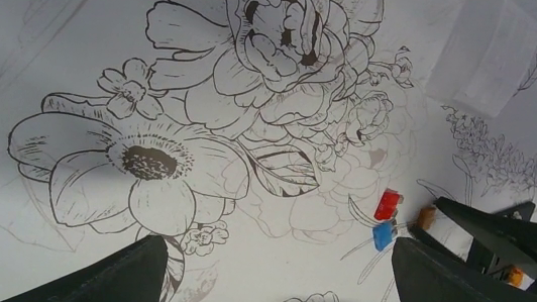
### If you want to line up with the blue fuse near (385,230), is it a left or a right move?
Right

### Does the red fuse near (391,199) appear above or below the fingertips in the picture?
Above

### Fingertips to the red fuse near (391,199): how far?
0.129 m

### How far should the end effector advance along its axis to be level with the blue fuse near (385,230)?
0.070 m

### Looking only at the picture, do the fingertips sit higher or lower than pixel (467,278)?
Higher

